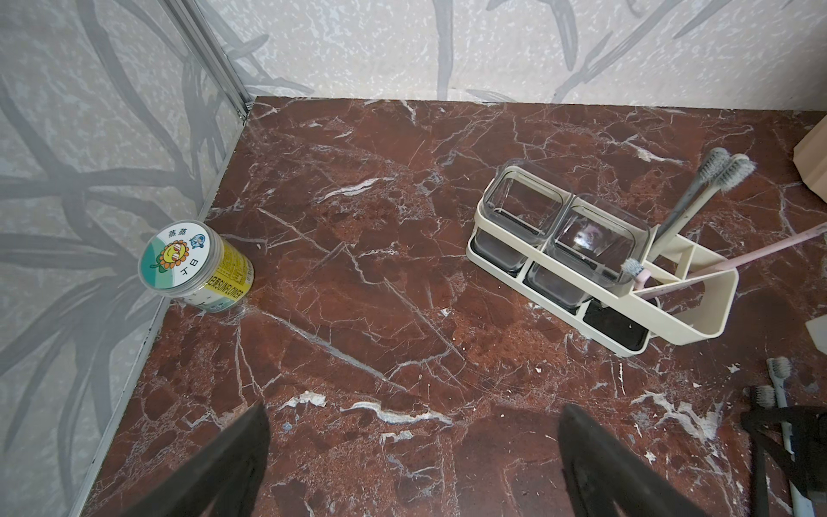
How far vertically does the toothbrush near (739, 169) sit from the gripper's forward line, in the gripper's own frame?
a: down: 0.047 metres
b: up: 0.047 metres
b
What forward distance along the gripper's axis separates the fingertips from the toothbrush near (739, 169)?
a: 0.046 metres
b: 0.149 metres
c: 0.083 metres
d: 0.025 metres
b
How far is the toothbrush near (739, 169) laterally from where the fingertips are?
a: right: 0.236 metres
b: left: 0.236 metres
a
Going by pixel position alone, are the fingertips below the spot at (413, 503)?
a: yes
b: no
b
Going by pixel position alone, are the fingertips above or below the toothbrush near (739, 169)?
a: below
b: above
a
